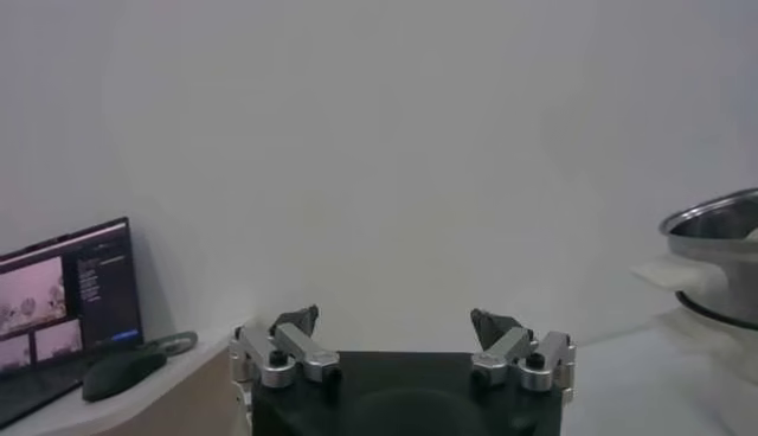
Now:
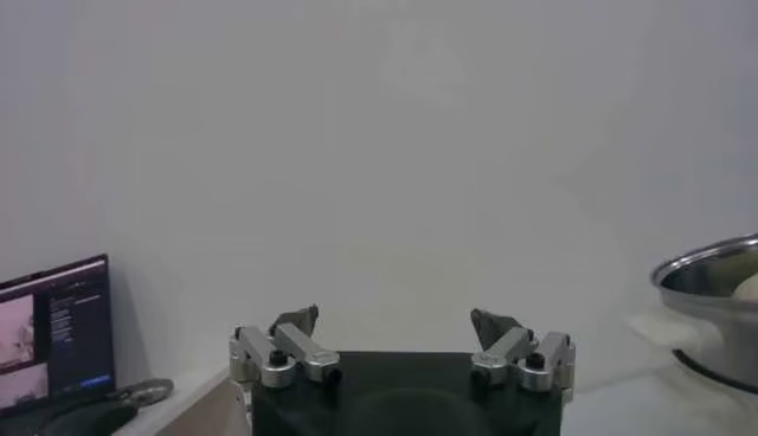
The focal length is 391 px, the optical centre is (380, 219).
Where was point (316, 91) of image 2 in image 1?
[325, 50]
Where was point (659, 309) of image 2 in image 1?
[664, 257]
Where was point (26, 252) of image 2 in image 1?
[51, 216]
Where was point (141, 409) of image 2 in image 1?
[169, 358]
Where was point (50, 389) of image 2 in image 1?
[83, 342]
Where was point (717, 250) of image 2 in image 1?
[730, 201]
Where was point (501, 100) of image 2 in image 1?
[513, 54]
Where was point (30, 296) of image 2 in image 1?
[58, 258]
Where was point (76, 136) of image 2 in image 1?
[89, 101]
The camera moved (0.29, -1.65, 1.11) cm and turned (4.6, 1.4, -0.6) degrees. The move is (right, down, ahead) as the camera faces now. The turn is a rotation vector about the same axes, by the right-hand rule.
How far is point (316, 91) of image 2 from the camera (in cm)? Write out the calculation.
Match in image 1: (325, 50)
Lens distortion: small
With the camera's turn undone = (325, 50) rotated by (-4.6, -1.4, 0.6) degrees = (319, 85)
Disparity in y = 85 - 91 = -6 px, too small to triangulate
Depth by eye ≈ 70.5 cm
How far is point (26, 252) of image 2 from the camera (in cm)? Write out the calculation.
Match in image 1: (51, 216)
Lens distortion: small
With the camera's turn undone = (51, 216) rotated by (-4.6, -1.4, 0.6) degrees = (33, 244)
Disparity in y = 244 - 252 = -8 px, too small to triangulate
Depth by eye ≈ 77.1 cm
